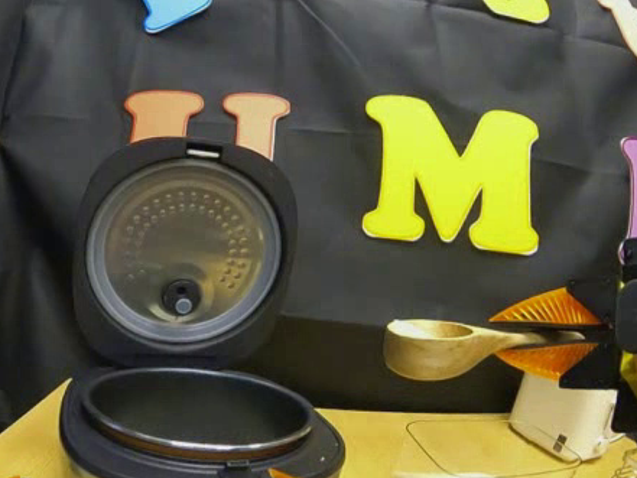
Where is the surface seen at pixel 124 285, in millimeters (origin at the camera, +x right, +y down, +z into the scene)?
(-174, 47, 385)

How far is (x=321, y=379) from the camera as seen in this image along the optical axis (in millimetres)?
756

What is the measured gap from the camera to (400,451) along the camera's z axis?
1.914 feet

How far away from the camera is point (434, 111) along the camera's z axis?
2.539 feet

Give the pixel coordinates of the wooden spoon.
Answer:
[448, 347]

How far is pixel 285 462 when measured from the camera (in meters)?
0.256

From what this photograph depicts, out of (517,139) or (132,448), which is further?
(517,139)

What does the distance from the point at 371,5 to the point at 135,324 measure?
80.1cm

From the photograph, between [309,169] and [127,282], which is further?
[309,169]

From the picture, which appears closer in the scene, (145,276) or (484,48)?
(145,276)

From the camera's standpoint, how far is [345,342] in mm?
750

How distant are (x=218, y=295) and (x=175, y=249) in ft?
0.221

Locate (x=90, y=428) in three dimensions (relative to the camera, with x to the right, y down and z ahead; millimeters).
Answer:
(-141, 140, 244)

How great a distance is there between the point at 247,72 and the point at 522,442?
2.831 feet

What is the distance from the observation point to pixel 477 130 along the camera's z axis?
768 mm

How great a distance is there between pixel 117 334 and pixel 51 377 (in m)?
0.500

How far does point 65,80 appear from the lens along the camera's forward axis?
0.758 m

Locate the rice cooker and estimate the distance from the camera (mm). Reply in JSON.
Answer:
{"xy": [191, 474], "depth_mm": 218}

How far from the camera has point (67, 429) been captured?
233mm
